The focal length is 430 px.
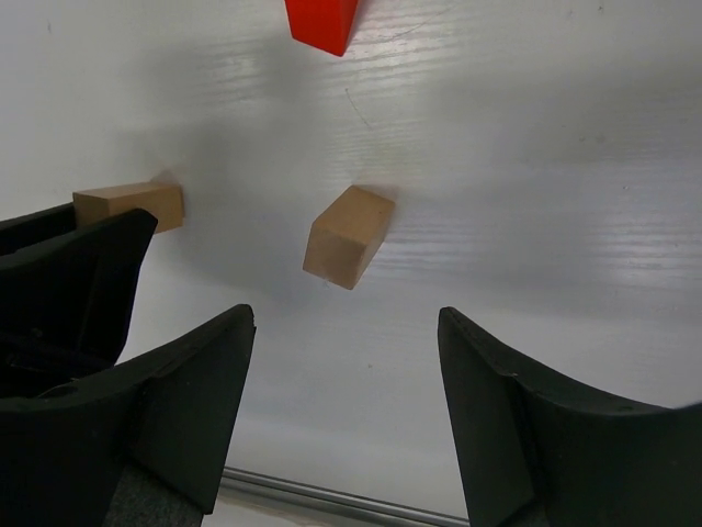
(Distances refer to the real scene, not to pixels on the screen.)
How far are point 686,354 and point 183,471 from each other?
223mm

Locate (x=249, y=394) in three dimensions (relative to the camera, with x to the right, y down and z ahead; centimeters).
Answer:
(-8.4, 10.1, 32.2)

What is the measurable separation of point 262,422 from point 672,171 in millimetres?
305

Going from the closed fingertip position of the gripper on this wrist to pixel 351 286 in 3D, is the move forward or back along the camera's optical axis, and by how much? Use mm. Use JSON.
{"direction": "forward", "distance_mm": 37}

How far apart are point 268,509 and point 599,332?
0.325 m

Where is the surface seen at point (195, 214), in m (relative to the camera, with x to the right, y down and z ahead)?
(-0.099, -0.027, 0.258)

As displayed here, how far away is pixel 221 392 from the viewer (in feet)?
0.380

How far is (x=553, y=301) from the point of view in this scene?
21.2cm

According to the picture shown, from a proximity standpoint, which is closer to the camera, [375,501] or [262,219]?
[262,219]

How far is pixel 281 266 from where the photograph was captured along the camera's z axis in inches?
10.06

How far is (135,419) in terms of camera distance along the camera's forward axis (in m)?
0.073

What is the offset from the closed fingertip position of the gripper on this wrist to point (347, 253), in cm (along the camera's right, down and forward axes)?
(0.0, -2.2, 2.9)

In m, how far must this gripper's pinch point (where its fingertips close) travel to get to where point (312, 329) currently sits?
0.128

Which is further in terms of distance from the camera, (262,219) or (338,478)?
(338,478)

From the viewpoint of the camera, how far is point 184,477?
0.093m

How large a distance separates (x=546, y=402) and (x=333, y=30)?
0.539ft

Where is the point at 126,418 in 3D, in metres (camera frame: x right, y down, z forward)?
(-0.038, 0.026, 0.070)

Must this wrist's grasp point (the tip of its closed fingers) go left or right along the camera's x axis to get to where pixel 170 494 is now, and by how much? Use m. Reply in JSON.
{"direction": "left", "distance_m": 0.033}

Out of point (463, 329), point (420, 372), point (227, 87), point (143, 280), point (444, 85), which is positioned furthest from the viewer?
point (143, 280)

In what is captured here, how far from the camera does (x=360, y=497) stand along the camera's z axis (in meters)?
0.342

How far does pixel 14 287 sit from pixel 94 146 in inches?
4.90

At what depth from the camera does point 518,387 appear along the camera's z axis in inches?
3.12

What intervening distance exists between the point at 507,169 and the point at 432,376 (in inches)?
5.14

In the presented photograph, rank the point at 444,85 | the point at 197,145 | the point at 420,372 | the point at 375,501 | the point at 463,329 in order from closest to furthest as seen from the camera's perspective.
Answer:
1. the point at 463,329
2. the point at 444,85
3. the point at 197,145
4. the point at 420,372
5. the point at 375,501

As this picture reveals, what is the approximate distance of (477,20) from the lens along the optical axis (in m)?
0.168

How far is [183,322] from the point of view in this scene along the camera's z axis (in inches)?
12.11

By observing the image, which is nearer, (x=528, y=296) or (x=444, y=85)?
(x=444, y=85)
